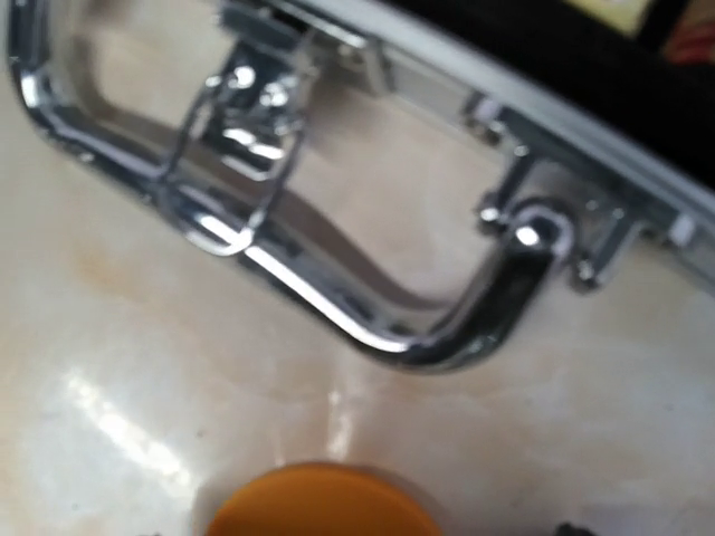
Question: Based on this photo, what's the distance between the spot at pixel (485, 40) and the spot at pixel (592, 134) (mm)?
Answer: 18 millimeters

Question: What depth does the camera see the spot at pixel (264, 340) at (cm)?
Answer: 10.3 centimeters

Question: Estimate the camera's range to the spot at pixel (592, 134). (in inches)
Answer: 2.6 inches

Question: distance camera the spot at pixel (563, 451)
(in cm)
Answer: 9.5 centimeters

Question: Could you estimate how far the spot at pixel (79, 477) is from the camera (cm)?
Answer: 10.6 centimeters

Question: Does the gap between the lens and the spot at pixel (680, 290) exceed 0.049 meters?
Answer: yep

